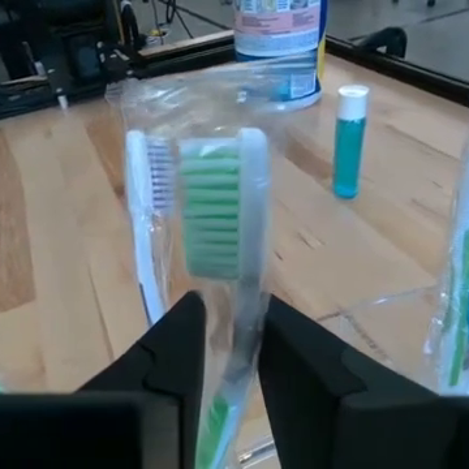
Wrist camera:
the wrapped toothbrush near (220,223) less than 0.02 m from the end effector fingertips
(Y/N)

N

